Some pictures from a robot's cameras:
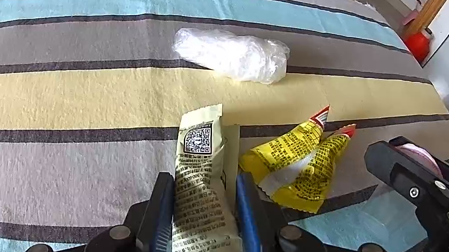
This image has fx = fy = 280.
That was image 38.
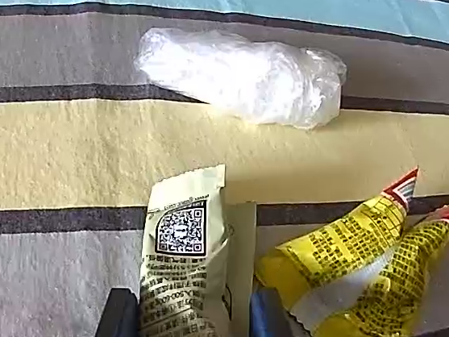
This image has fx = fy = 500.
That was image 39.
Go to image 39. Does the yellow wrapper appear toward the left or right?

right

